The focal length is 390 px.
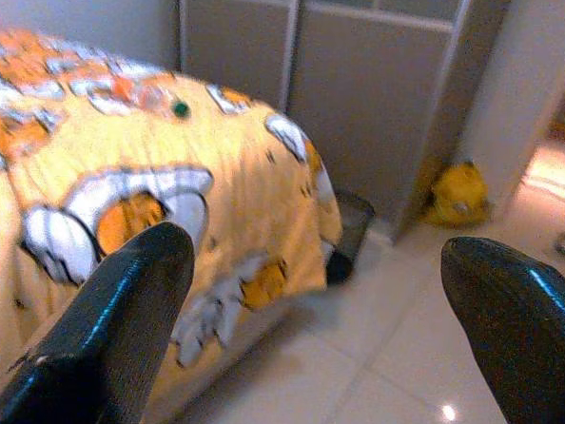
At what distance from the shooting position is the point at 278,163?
0.765 meters

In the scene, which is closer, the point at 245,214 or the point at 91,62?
the point at 245,214

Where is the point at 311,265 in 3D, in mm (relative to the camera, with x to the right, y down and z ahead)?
(65, 123, 879)

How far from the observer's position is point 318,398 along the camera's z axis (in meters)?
0.896

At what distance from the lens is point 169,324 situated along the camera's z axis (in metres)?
0.092

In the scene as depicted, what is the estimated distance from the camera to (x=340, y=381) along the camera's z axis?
3.091 feet

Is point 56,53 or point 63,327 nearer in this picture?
point 63,327

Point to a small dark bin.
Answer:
(352, 216)

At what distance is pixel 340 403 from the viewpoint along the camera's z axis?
893 millimetres

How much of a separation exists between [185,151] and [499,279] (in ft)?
1.996

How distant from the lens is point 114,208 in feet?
1.706

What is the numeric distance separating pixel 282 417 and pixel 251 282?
0.321 m

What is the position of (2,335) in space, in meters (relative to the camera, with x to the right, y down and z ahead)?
(-0.301, 0.133, 0.420)

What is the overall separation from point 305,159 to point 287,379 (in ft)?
1.736

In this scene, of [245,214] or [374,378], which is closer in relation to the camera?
[245,214]

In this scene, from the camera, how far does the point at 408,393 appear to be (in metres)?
0.939

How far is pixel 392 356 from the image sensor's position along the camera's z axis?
3.390ft

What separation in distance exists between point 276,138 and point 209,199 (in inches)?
8.82
